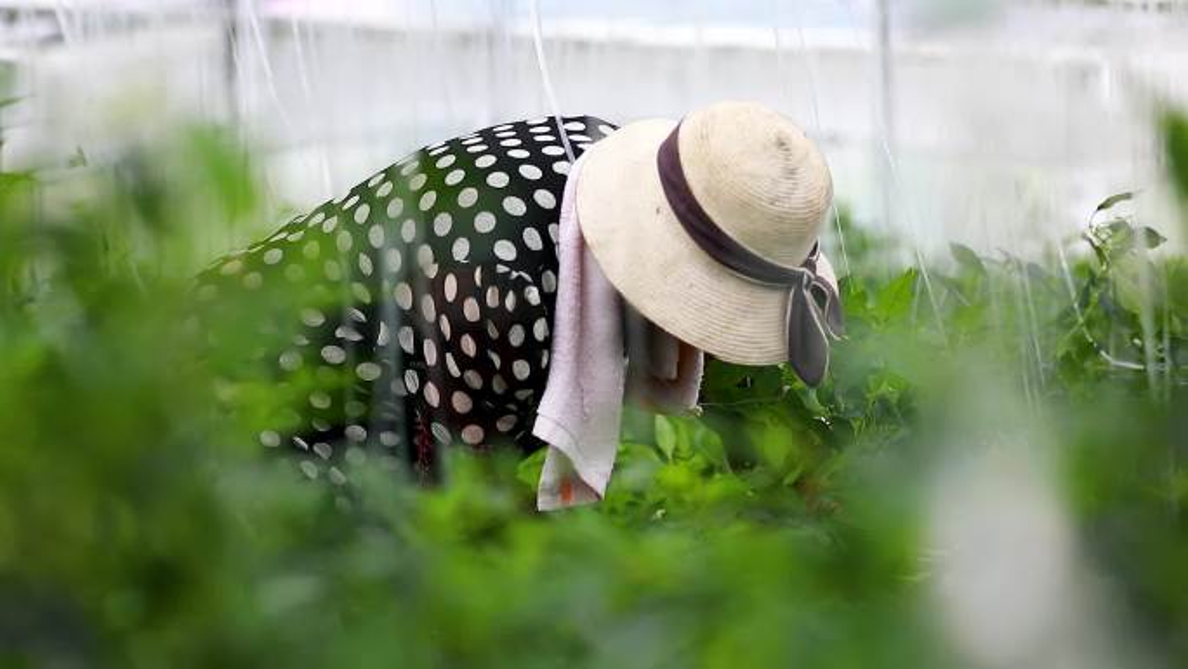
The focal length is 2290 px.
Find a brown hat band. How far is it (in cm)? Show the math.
Location: (751, 266)
Edge pixels: (657, 152), (827, 367)
Apparent span = √((827 - 657)² + (367 - 152)²) = 274 px
Physical span ≈ 32.3 cm
Depth = focal length × physical span / apparent span = 2290 × 32.3 / 274 = 270.0 cm
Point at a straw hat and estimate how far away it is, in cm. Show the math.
Location: (737, 200)
Edge pixels: (667, 120), (761, 364)
Apparent span = √((761 - 667)² + (364 - 120)²) = 261 px
Physical span ≈ 30.6 cm
Depth = focal length × physical span / apparent span = 2290 × 30.6 / 261 = 268.5 cm
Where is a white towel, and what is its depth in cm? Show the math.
Location: (598, 374)
Edge pixels: (580, 162), (594, 499)
Apparent span = √((594 - 580)² + (499 - 162)²) = 337 px
Physical span ≈ 40.6 cm
Depth = focal length × physical span / apparent span = 2290 × 40.6 / 337 = 275.9 cm
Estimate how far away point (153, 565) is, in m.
1.34
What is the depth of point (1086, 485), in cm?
140.9
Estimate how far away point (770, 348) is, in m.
2.71
